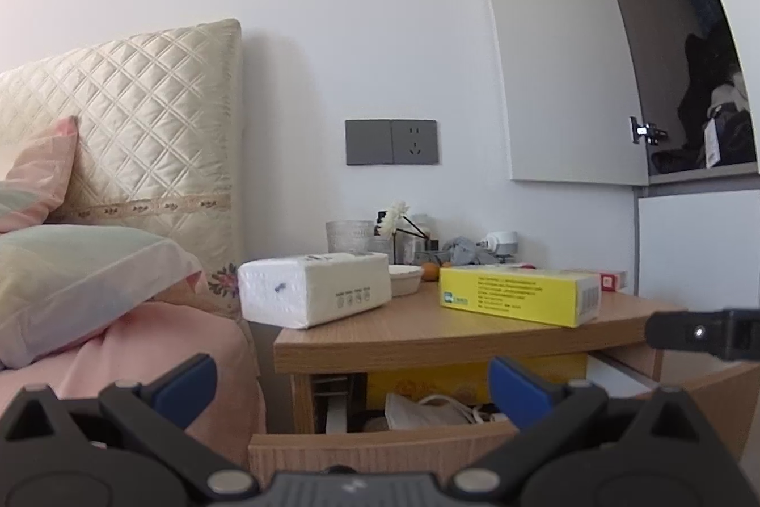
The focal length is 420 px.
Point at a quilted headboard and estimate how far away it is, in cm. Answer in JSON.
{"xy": [156, 100], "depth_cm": 59.0}
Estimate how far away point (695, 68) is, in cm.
69.2
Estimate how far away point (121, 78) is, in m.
0.586
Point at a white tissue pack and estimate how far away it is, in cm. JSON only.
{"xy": [320, 288], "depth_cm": 35.6}
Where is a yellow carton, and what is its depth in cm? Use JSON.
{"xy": [557, 298], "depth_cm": 31.7}
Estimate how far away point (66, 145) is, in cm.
55.4
